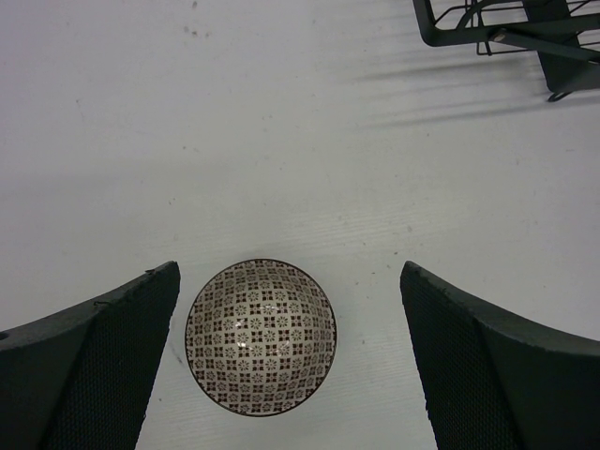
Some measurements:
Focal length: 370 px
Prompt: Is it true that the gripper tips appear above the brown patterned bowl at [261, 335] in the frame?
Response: yep

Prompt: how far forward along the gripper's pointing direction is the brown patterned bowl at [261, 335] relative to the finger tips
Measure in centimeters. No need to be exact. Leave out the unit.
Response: 7

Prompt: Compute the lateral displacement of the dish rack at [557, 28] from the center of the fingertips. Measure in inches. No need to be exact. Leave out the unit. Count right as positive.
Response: 8

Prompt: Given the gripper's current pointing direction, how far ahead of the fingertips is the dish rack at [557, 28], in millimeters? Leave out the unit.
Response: 226

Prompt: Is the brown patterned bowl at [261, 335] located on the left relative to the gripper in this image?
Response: yep

